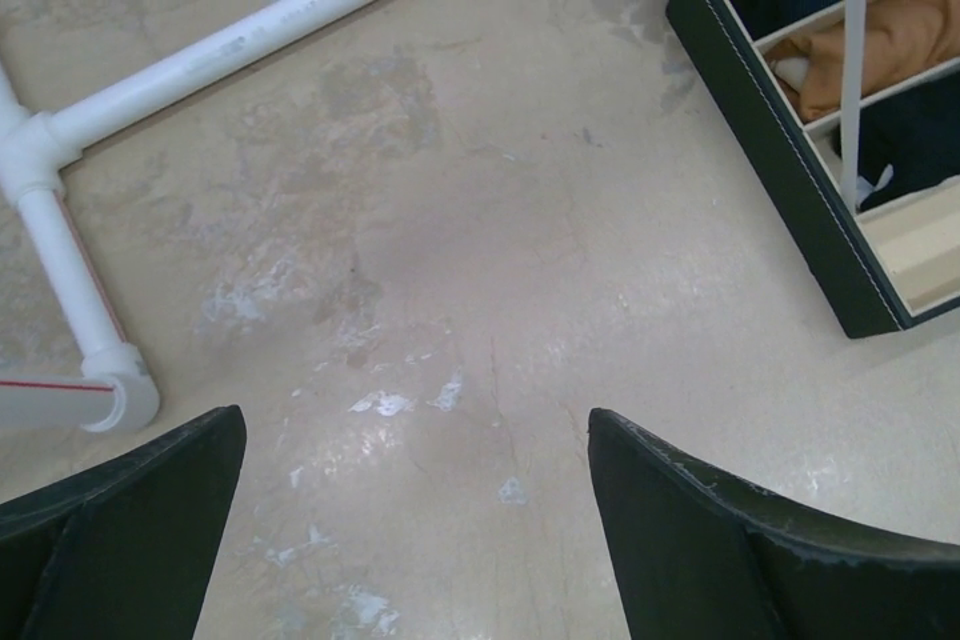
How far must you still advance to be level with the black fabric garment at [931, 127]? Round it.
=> Roughly 21 cm
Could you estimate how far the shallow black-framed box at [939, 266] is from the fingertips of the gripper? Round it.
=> Roughly 38 cm
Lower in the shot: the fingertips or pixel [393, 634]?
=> Pixel [393, 634]
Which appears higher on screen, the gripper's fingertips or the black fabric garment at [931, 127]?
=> The black fabric garment at [931, 127]
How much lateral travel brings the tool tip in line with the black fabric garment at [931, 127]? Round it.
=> Right 28 cm
